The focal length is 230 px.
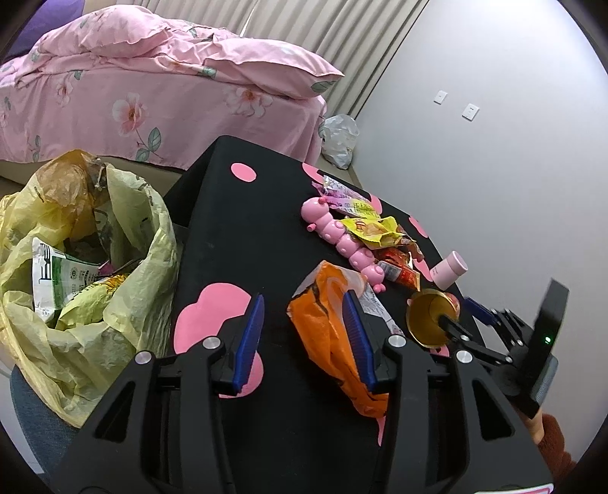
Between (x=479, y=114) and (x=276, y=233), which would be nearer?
(x=276, y=233)

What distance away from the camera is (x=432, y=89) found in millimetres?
1089

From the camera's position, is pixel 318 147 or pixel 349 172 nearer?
pixel 318 147

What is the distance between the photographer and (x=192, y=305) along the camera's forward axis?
154mm

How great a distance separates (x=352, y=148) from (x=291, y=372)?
1.97 meters

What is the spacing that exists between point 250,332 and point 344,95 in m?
2.43

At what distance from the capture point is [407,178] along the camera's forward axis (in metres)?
1.25

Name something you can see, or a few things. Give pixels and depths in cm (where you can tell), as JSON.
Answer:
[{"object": "small pink jar", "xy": [450, 268], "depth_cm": 37.7}, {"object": "white plastic bag", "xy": [338, 141], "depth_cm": 179.9}, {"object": "orange snack bag", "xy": [327, 334], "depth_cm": 14.1}, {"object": "black table", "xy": [266, 236], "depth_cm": 24.6}, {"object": "pink caterpillar toy", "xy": [342, 239], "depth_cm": 28.3}, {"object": "yellow trash bag", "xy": [84, 266]}]

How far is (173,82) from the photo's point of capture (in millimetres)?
383

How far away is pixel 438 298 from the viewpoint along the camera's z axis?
23.5cm

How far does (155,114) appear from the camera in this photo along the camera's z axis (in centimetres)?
42.9

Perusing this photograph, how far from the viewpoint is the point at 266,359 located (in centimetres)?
15.5

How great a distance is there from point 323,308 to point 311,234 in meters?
0.15

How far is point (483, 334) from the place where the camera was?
59.9cm

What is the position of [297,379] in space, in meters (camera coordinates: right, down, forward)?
(-0.003, 0.103, 0.155)

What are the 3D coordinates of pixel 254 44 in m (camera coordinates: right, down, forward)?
(-0.108, -0.458, 0.387)

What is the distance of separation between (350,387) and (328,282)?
7.6 centimetres

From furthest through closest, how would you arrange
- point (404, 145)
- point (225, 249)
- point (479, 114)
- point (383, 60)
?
point (383, 60) → point (404, 145) → point (479, 114) → point (225, 249)
